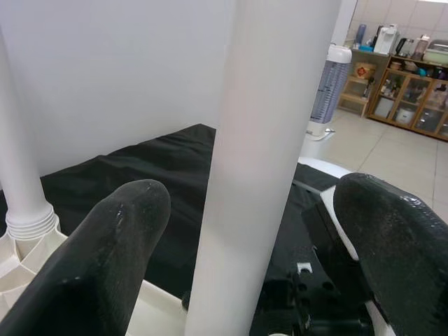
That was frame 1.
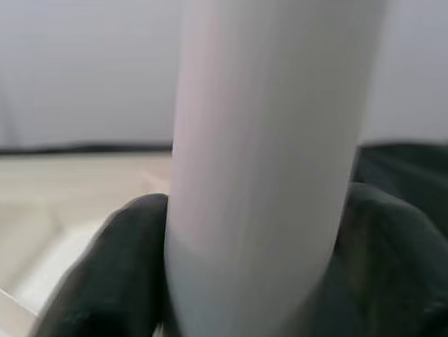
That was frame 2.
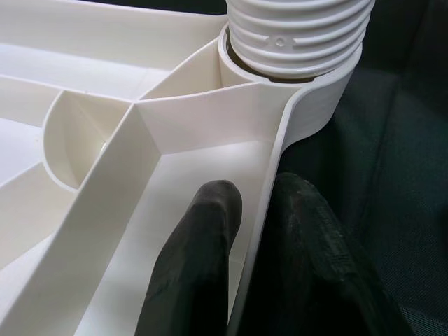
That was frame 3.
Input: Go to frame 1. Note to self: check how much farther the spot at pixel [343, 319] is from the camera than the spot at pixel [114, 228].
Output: That's about 0.081 metres.
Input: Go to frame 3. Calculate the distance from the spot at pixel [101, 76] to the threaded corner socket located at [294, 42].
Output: About 0.137 metres.
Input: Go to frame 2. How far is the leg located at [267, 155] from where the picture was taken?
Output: 0.059 metres, roughly.
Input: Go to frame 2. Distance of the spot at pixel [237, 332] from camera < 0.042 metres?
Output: No.
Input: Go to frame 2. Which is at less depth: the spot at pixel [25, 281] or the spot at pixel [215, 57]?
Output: the spot at pixel [215, 57]
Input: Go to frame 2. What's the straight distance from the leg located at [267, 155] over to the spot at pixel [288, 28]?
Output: About 0.020 metres, straight-line.
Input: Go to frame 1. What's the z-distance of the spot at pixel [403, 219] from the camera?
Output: The camera is 0.069 metres from the spot at pixel [403, 219].
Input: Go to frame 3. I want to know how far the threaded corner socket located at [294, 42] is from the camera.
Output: Its depth is about 0.092 metres.
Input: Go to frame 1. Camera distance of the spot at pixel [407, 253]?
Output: I'd say 0.065 metres.
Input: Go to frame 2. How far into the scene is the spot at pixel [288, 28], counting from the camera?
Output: Somewhere near 0.056 metres.
